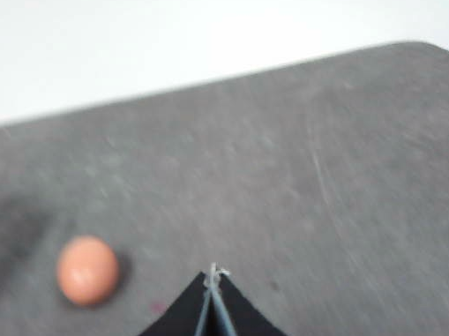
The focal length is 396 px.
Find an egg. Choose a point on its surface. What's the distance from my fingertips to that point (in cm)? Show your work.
Where the fingertips would meet: at (214, 280), depth ≈ 13.4 cm
Egg: at (86, 269), depth ≈ 29.6 cm
Ahead = object depth - fingertip depth = 29.6 - 13.4 = 16.2 cm
Right of the fingertips ≈ -9.5 cm
Down from the fingertips ≈ 2.3 cm
Distance = √(ahead² + right² + down²) = √(16.2² + (-9.5)² + 2.3²) = 18.9 cm
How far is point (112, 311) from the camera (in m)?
0.305
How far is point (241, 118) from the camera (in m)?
0.571
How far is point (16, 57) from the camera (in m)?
0.689
